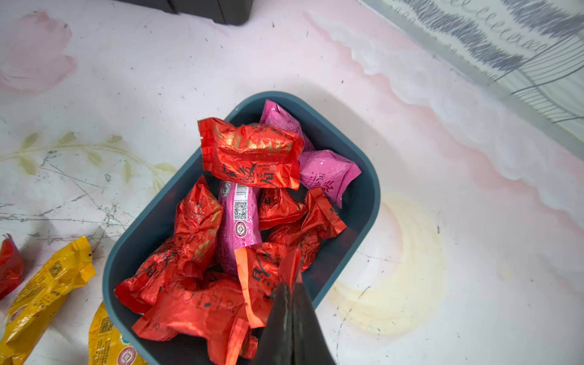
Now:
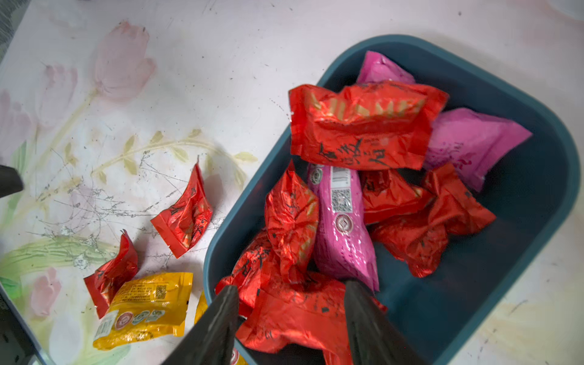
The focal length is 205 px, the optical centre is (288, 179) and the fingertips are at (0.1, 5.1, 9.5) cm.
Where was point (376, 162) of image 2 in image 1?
[266, 182]
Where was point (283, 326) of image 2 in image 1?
[169, 319]
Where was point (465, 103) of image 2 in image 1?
[331, 146]
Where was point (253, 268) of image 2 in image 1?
[158, 269]
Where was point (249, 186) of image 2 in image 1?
[160, 194]
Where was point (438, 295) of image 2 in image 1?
[307, 284]
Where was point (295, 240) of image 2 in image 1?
[195, 241]
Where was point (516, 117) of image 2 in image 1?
[355, 160]
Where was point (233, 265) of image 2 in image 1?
[138, 267]
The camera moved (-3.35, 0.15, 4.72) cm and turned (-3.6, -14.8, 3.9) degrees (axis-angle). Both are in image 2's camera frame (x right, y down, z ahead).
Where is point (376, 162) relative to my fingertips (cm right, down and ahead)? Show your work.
Match in image 1: (266, 182)
Lens distortion: small
Corrected for the turn = (266, 182) rotated by (3.6, 14.8, -3.9) degrees = (319, 169)
Parallax in x = 319 - 376 = -57 px
Pixels from centre = 319 - 288 = 31 px
Depth = (focal length * move right - pixels from centre * move ahead) / parallax = (205 * (-3.35) - 31 * 4.72) / (-57) = (-686.75 - 146.32) / (-57) = -833.07 / (-57) = 14.6 cm
Right of the camera = (x - centre x) * depth / focal length = (376 - 288) * 14.6 / 205 = 6.3 cm
Down from the camera = (y - centre y) * depth / focal length = (162 - 179) * 14.6 / 205 = -1.2 cm
From the fingertips = (right, down, depth) - fingertips = (6.3, -1.2, 14.6) - (0.1, 5.1, 9.5) = (6.2, -6.3, 5.1) cm
Would the fingertips close on that exact spot? no
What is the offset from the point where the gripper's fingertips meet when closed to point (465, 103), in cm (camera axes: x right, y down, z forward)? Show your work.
Match in image 1: (331, 146)
Lens distortion: small
Corrected for the turn = (331, 146) rotated by (3.6, 14.8, -3.9) degrees = (389, 124)
Parallax in x = 389 - 465 = -76 px
Pixels from centre = 389 - 288 = 101 px
Depth = (focal length * move right - pixels from centre * move ahead) / parallax = (205 * (-3.35) - 101 * 4.72) / (-76) = (-686.75 - 476.72) / (-76) = -1163.47 / (-76) = 15.3 cm
Right of the camera ≈ 13.2 cm
Down from the camera ≈ -5.3 cm
From the fingertips = (right, down, depth) - fingertips = (13.2, -5.3, 15.3) - (0.1, 5.1, 9.5) = (13.1, -10.4, 5.8) cm
Would the fingertips close on that exact spot? no
